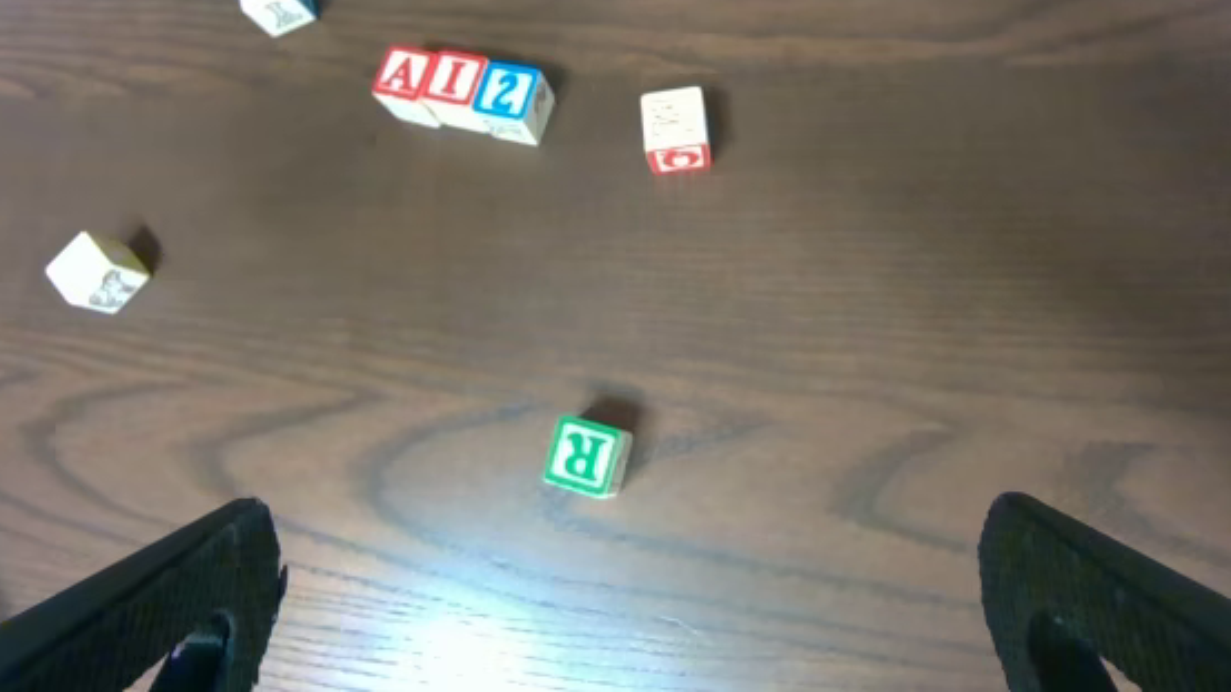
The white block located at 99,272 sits 38.9cm from the camera.
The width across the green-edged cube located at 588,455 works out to 3.4cm.
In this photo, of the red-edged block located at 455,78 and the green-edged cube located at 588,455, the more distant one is the red-edged block.
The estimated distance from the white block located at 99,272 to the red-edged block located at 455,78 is 22.2cm.
